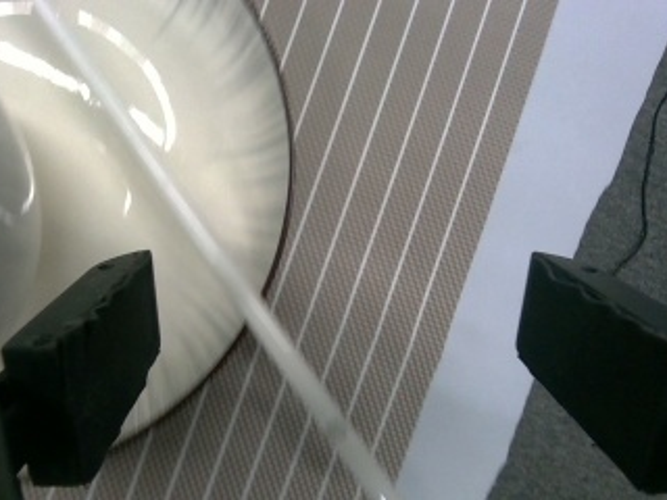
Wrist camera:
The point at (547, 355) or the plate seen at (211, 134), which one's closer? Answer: The point at (547, 355).
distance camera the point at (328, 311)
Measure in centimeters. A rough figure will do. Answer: Roughly 16 centimeters.
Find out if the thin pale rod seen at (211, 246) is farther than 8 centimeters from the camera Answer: Yes.
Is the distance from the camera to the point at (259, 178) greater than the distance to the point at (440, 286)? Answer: No.
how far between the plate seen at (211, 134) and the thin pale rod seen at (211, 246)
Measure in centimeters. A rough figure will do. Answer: Roughly 4 centimeters.
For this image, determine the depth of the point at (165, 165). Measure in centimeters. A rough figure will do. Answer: Roughly 15 centimeters.
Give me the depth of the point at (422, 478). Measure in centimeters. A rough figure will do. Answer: Roughly 17 centimeters.
